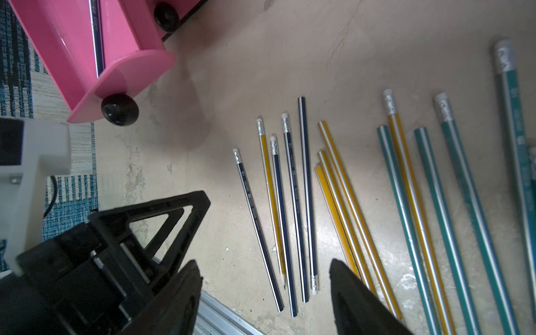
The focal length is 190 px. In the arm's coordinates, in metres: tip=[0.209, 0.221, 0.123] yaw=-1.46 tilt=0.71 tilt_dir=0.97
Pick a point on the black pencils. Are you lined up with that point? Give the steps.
Black pencils: at (295, 203)
Where the gripper would land if lowered vertically: (326, 218)
Offset right in the picture ≈ -0.031 m
Offset up in the picture ≈ 0.011 m
Picture right, in the arm's axes = (cos(yaw), sin(yaw)) = (cos(-1.46), sin(-1.46)) = (0.111, -0.994)
Picture up, in the arm's axes = (-sin(yaw), cos(yaw)) = (0.994, 0.111)
Move = offset right * picture right + offset up * picture up = -0.031 * (0.111, -0.994) + 0.011 * (0.994, 0.111) = (0.007, 0.032) m
Goal = tip + move = (0.209, 0.221) + (0.007, 0.032) = (0.216, 0.253) m
Length of the move = sqrt(0.007^2 + 0.032^2) = 0.033 m
Lined up (within 0.02 m)? 0.033 >= 0.02, so no
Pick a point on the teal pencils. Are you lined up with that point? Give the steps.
Teal pencils: at (437, 202)
Where the gripper would land if lowered vertically: (326, 218)
Offset right in the picture ≈ 0.081 m
Offset up in the picture ≈ 0.025 m
Picture right, in the arm's axes = (cos(yaw), sin(yaw)) = (cos(-1.46), sin(-1.46)) = (0.111, -0.994)
Picture up, in the arm's axes = (-sin(yaw), cos(yaw)) = (0.994, 0.111)
Move = offset right * picture right + offset up * picture up = 0.081 * (0.111, -0.994) + 0.025 * (0.994, 0.111) = (0.034, -0.078) m
Goal = tip + move = (0.209, 0.221) + (0.034, -0.078) = (0.243, 0.143) m
Length of the move = sqrt(0.034^2 + (-0.078)^2) = 0.085 m
Lined up (within 0.02 m)? 0.085 >= 0.02, so no
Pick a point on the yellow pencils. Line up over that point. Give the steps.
Yellow pencils: at (339, 197)
Where the gripper would land if lowered vertically: (326, 218)
Offset right in the picture ≈ 0.012 m
Offset up in the picture ≈ 0.022 m
Picture right, in the arm's axes = (cos(yaw), sin(yaw)) = (cos(-1.46), sin(-1.46)) = (0.111, -0.994)
Picture up, in the arm's axes = (-sin(yaw), cos(yaw)) = (0.994, 0.111)
Move = offset right * picture right + offset up * picture up = 0.012 * (0.111, -0.994) + 0.022 * (0.994, 0.111) = (0.023, -0.009) m
Goal = tip + move = (0.209, 0.221) + (0.023, -0.009) = (0.232, 0.212) m
Length of the move = sqrt(0.023^2 + (-0.009)^2) = 0.025 m
Lined up already (within 0.02 m)? 0.025 >= 0.02, so no
